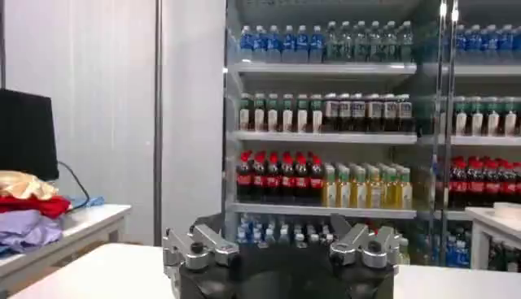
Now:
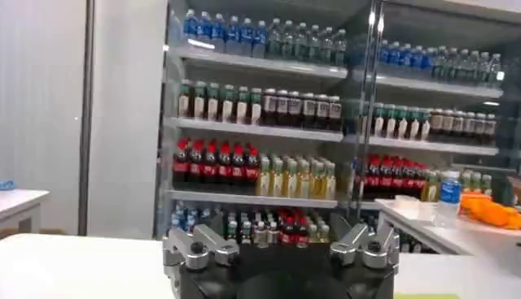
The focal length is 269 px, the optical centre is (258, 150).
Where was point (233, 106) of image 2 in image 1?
[293, 115]
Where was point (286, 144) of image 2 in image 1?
[354, 150]
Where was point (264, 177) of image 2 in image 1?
[331, 187]
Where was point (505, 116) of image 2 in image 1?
out of view
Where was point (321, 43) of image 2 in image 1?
[384, 39]
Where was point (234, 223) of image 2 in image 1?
[301, 236]
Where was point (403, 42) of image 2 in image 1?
[485, 24]
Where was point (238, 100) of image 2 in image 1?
[298, 108]
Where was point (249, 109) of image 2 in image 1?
[310, 116]
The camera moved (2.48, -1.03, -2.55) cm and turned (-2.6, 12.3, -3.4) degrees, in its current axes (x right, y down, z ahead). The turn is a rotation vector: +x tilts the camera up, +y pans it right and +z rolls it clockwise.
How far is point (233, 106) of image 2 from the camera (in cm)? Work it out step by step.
Match in image 1: (293, 115)
Lens distortion: small
Corrected for the turn = (293, 115) rotated by (2.6, -12.3, 3.4) degrees = (237, 103)
Parallax in x = 237 - 233 = 4 px, too small to triangulate
Estimated depth ≈ 136.4 cm
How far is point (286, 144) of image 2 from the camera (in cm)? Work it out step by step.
Match in image 1: (354, 150)
Lens distortion: small
Corrected for the turn = (354, 150) rotated by (2.6, -12.3, 3.4) degrees = (293, 142)
Parallax in x = 293 - 286 = 7 px, too small to triangulate
Estimated depth ≈ 171.8 cm
